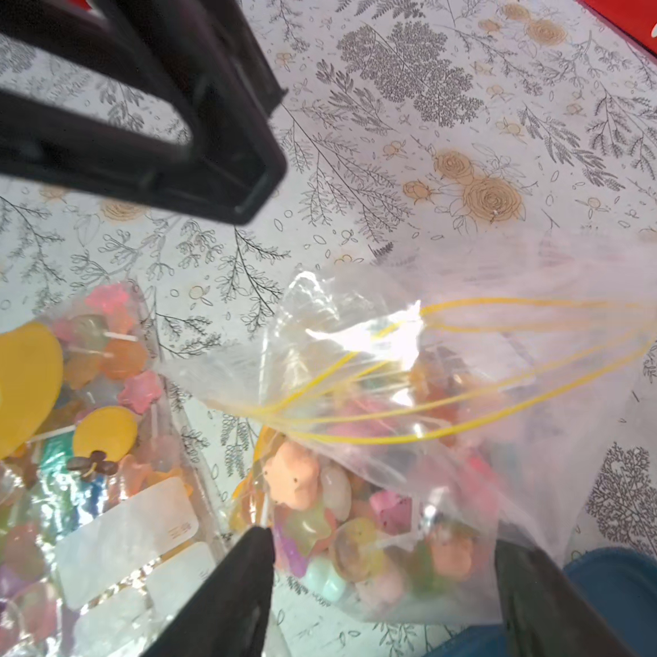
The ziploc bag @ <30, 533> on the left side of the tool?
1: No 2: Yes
2
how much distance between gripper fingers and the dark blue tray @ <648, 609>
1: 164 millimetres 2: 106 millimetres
1
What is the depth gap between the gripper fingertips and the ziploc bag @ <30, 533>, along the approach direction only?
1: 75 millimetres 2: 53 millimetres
2
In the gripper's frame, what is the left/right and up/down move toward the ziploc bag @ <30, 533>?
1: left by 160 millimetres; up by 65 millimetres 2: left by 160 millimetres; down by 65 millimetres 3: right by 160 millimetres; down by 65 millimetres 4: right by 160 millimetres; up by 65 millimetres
2
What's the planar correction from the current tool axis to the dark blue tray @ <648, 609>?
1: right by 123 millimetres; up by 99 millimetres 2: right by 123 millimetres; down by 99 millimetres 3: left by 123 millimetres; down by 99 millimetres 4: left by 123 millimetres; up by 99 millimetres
2
